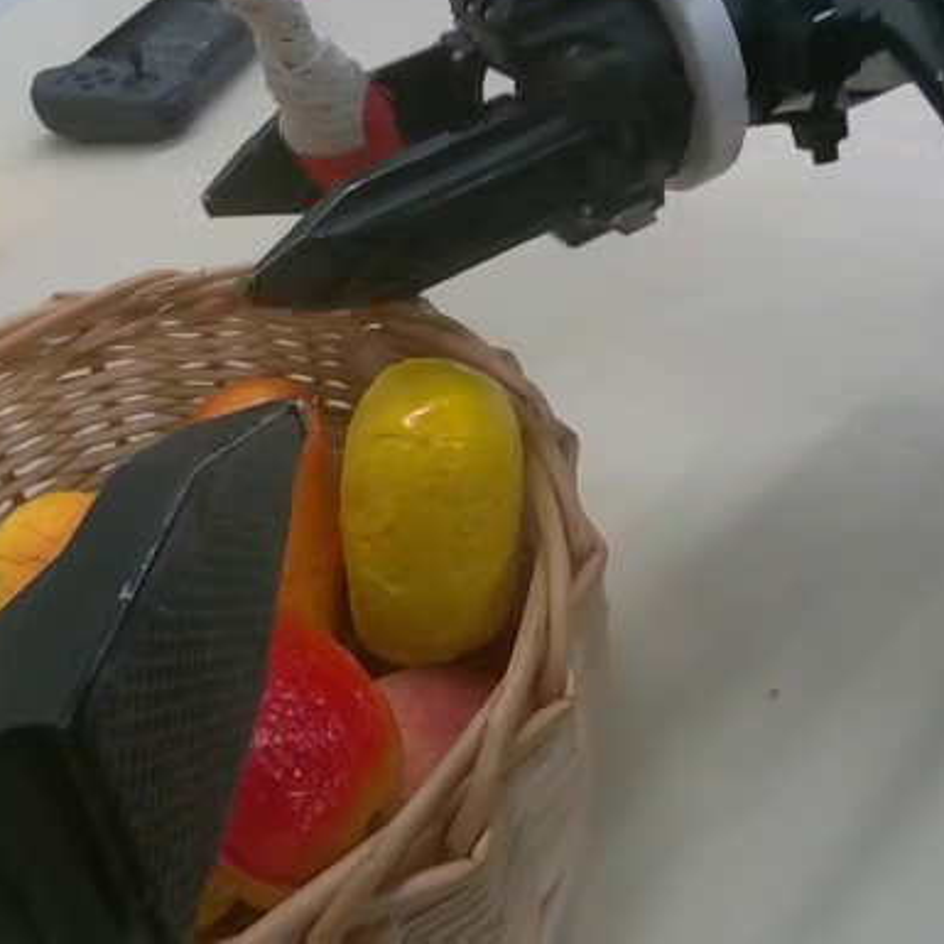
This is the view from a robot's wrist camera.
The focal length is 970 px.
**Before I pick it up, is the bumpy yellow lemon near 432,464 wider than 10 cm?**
No

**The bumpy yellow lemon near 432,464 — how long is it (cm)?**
7.2

